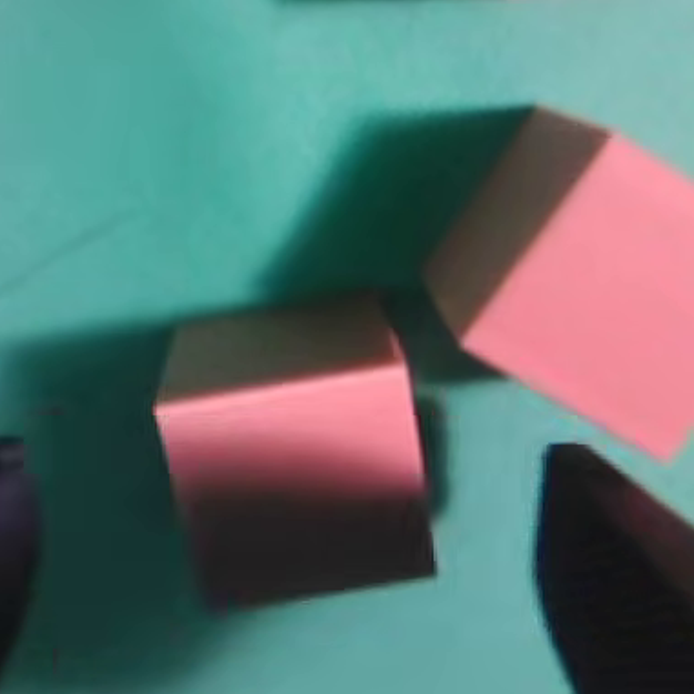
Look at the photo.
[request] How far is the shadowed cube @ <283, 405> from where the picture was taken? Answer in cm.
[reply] 10.6 centimeters
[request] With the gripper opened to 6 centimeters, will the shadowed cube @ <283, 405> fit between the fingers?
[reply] Yes
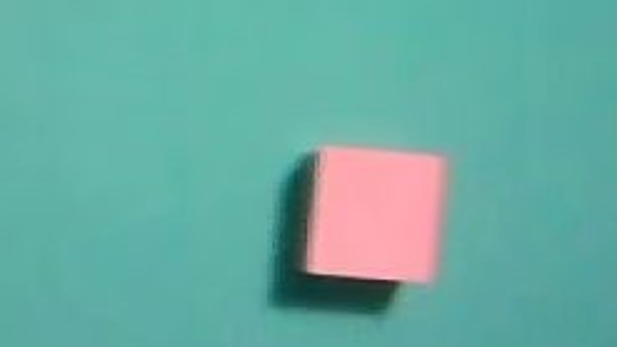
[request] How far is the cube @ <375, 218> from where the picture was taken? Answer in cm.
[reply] 29.1 centimeters
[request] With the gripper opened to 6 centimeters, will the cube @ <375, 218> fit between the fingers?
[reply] Yes
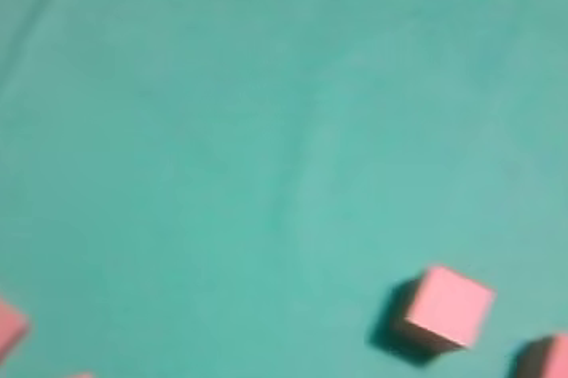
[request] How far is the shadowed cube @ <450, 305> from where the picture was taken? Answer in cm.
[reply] 35.4 centimeters
